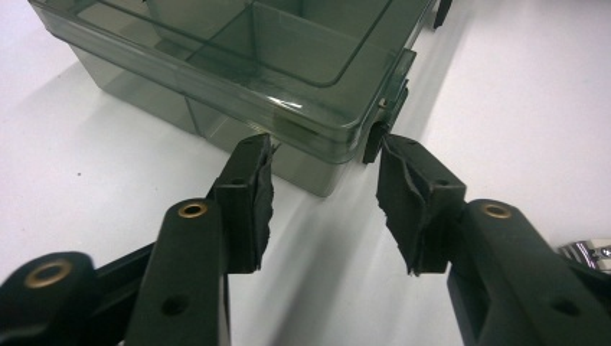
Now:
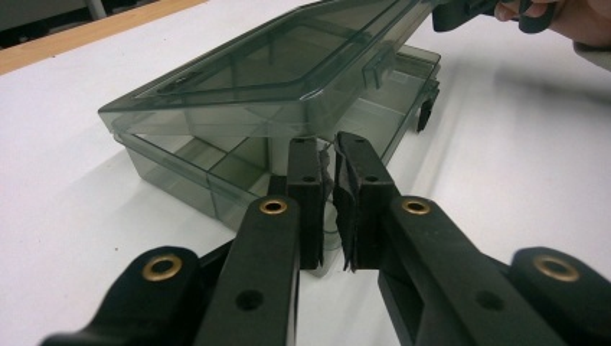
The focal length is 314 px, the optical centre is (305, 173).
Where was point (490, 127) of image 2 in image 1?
[520, 23]
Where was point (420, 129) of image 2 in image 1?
[437, 25]
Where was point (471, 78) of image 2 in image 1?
out of view
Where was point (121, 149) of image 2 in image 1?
[74, 56]
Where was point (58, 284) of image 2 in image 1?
[12, 216]
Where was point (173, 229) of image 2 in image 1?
[147, 149]
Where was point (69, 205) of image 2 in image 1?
[15, 124]
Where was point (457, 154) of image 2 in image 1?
[481, 56]
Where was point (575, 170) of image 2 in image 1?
out of view
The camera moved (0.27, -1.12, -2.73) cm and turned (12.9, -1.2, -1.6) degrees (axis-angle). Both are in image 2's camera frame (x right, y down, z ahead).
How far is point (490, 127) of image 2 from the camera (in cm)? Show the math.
Match in image 1: (520, 23)
Lens distortion: small
Without the rotation = (520, 23) rotated by (-12.9, 1.2, 1.6) degrees = (516, 107)
Parallax in x = 516 - 490 = 26 px
Pixels from centre = 516 - 305 = 211 px
Depth = (focal length * move right - pixels from centre * move ahead) / parallax = (314 * 0.27 - 211 * (-2.73)) / 26 = (84.78 - (-576.03)) / 26 = 660.81 / 26 = 25.4 cm
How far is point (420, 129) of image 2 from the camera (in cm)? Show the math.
Match in image 1: (437, 25)
Lens distortion: small
Without the rotation = (437, 25) rotated by (-12.9, 1.2, 1.6) degrees = (438, 107)
Parallax in y = 107 - 129 = -22 px
Pixels from centre = 107 - 173 = -66 px
Depth = (focal length * move down - pixels from centre * move ahead) / parallax = (314 * (-1.12) - (-66) * (-2.73)) / (-22) = (-351.68 - 180.18) / (-22) = -531.86 / (-22) = 24.2 cm
